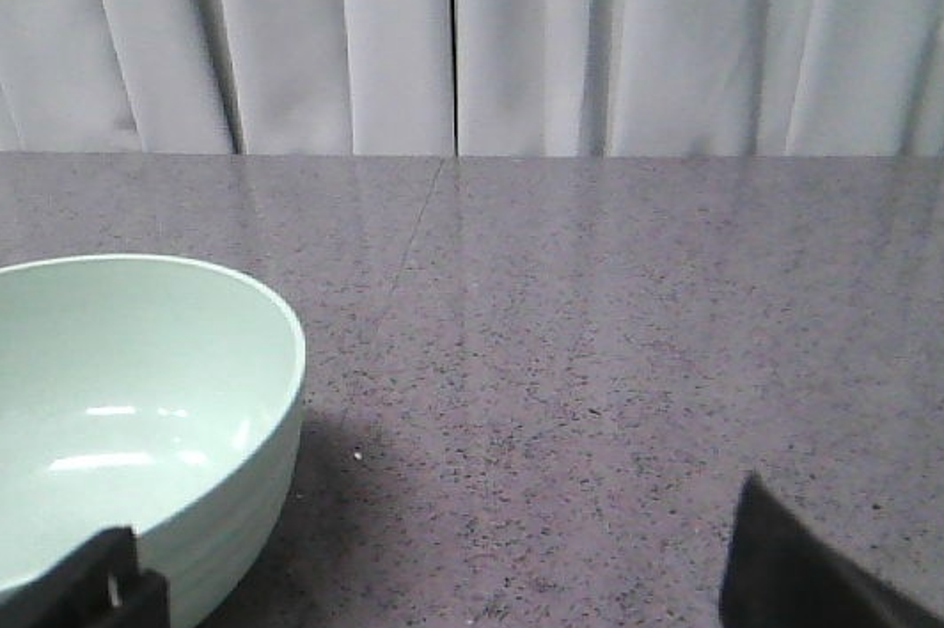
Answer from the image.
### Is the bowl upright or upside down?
Upright

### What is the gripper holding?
Nothing

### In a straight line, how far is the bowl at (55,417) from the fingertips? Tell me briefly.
Around 319 mm, I'd say.

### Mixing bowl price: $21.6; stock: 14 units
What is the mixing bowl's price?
$21.6

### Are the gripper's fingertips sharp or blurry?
Blurry

